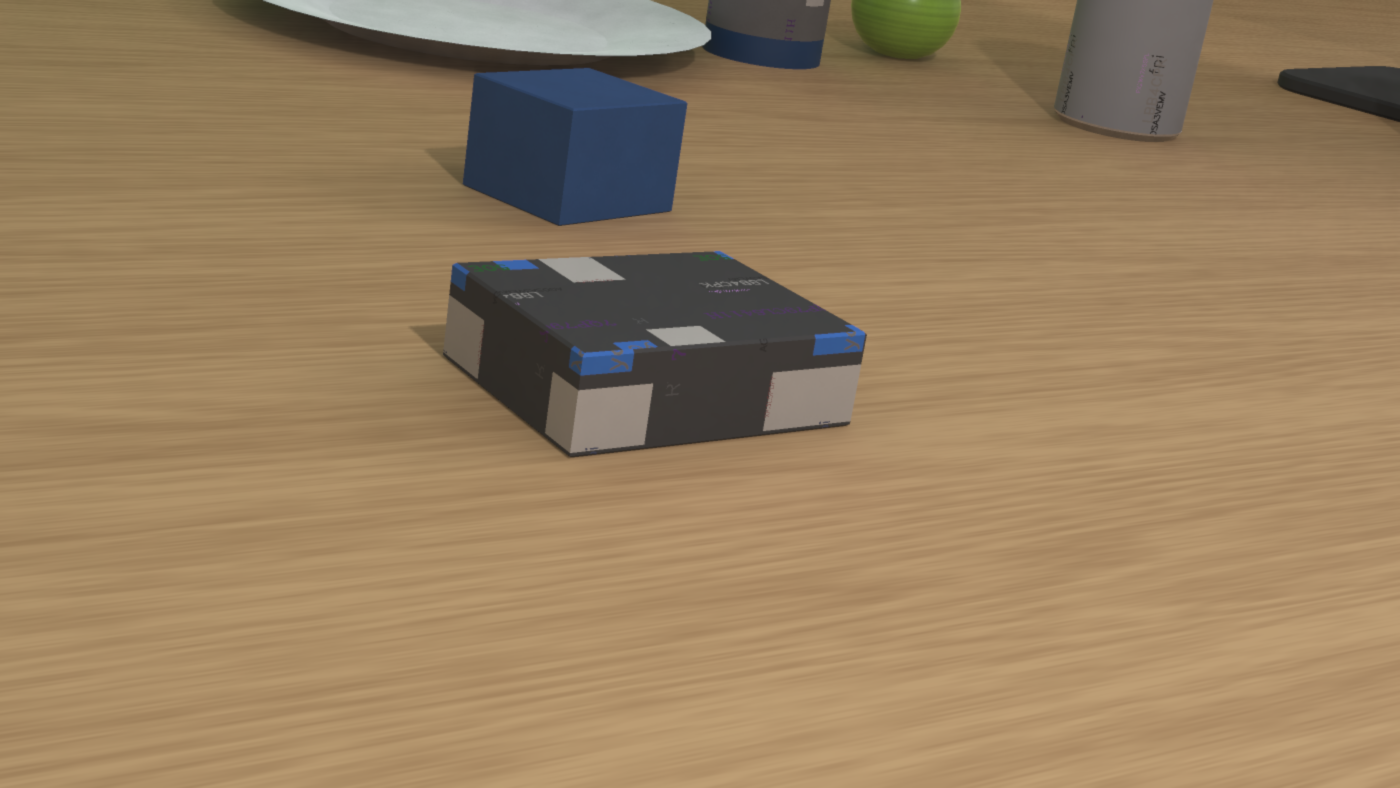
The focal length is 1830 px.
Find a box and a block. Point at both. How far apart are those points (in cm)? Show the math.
Box: at (650, 349), depth ≈ 43.9 cm
Block: at (573, 144), depth ≈ 61.4 cm
Gap across the image ≈ 7.9 cm
Depth gap = 61.4 - 43.9 = 17.5 cm
Total distance = √(gap across the image² + depth gap²) = √(7.9² + 17.5²) = 19.2 cm
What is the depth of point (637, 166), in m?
0.64
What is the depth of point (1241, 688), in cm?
37.7
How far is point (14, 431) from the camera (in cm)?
40.6
